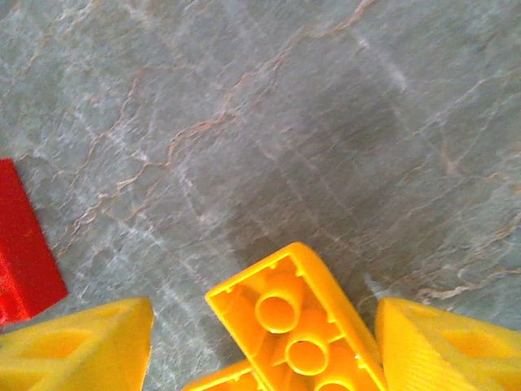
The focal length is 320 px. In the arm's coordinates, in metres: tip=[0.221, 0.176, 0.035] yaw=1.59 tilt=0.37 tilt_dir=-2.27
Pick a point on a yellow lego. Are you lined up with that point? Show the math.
Yellow lego: pixel (285, 313)
Where the gripper would land: (266, 309)
Gap right in the picture ≈ 0.005 m
Gap up in the picture ≈ -0.001 m
Picture right, in the arm's axes = (cos(yaw), sin(yaw)) = (cos(1.59), sin(1.59)) = (-0.019, 1.000)
Picture up, in the arm's axes = (-sin(yaw), cos(yaw)) = (-1.000, -0.019)
Move = gap right · picture right + gap up · picture up = 0.005 · (-0.019, 1.000) + (-0.001) · (-1.000, -0.019) = (0.001, 0.005) m
Goal = tip + move = (0.221, 0.176) + (0.001, 0.005) = (0.222, 0.181) m
Distance to move = √(0.001² + 0.005²) = 0.005 m
Lined up (within 0.02 m)? 0.005 < 0.02, so yes
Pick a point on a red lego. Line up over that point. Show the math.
Red lego: pixel (20, 245)
Where the gripper would land: (266, 309)
Gap right in the picture ≈ -0.104 m
Gap up in the picture ≈ 0.008 m
Picture right, in the arm's axes = (cos(yaw), sin(yaw)) = (cos(1.59), sin(1.59)) = (-0.019, 1.000)
Picture up, in the arm's axes = (-sin(yaw), cos(yaw)) = (-1.000, -0.019)
Move = gap right · picture right + gap up · picture up = -0.104 · (-0.019, 1.000) + 0.008 · (-1.000, -0.019) = (-0.006, -0.104) m
Goal = tip + move = (0.221, 0.176) + (-0.006, -0.104) = (0.215, 0.072) m
Distance to move = √((-0.006)² + (-0.104)²) = 0.104 m
Lined up to begin with (within 0.02 m)? 0.104 ≥ 0.02, so no
